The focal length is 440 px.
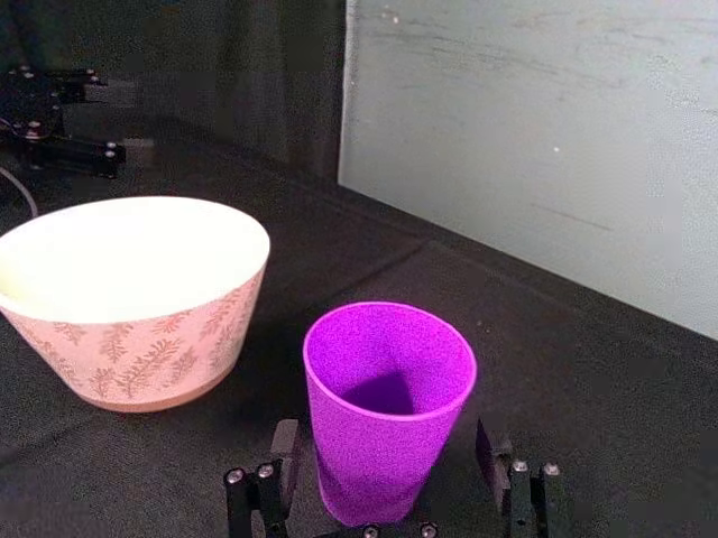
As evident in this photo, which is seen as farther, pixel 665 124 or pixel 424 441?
pixel 665 124

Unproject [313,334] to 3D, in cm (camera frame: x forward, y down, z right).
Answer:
(17.2, 2.5, -1.7)

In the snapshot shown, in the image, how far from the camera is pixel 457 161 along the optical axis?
2.498 ft

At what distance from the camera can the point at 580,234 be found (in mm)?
668

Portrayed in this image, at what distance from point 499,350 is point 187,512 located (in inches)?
8.51

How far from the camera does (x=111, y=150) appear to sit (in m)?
0.290

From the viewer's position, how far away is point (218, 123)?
83.2cm

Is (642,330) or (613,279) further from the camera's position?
(613,279)

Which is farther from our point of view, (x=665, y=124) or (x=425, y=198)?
(x=425, y=198)

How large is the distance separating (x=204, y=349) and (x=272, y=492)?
10.2cm

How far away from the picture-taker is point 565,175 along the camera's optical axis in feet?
2.144

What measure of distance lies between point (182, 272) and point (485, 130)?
1.872ft

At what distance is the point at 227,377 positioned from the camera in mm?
264

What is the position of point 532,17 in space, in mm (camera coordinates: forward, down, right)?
(611, -353, 243)

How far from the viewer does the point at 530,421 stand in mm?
258

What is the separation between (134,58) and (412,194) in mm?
531

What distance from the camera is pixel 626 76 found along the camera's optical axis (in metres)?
0.564

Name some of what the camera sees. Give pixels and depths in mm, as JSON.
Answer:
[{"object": "bowl", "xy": [147, 349], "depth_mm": 191}, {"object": "cup", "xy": [387, 392], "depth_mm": 204}]
